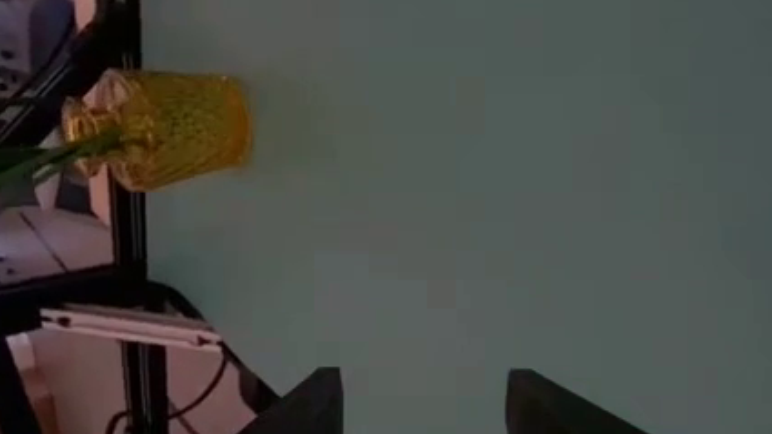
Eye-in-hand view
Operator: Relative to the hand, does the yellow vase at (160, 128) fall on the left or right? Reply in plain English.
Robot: The side of the gripper that the yellow vase at (160, 128) is on is the left.
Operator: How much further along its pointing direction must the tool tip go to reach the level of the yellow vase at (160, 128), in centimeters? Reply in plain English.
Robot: Along where the gripper points, the separation between its tips and the yellow vase at (160, 128) is 24.8cm.
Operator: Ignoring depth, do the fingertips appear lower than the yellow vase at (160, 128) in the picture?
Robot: Yes.
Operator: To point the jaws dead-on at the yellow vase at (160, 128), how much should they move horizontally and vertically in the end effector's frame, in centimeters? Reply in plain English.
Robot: The in-plane displacement from the gripper axis to the yellow vase at (160, 128) amounts to 13.2cm left and 2.4cm up.
